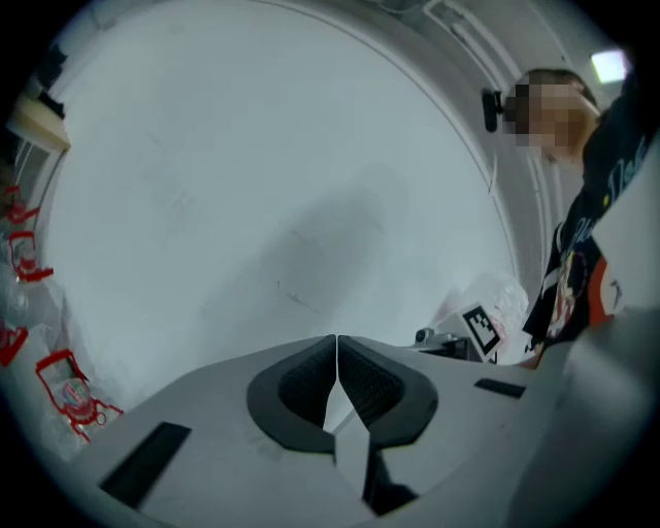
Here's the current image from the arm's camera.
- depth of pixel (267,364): 6.8 centimeters
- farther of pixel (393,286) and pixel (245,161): Pixel (393,286)
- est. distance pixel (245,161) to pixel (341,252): 33.6 centimeters
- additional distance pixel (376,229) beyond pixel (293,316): 6.6 centimeters
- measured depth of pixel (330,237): 39.2 centimeters
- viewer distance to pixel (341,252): 40.3 centimeters
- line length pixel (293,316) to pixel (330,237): 21.8 centimeters
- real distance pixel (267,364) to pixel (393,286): 45.4 centimeters
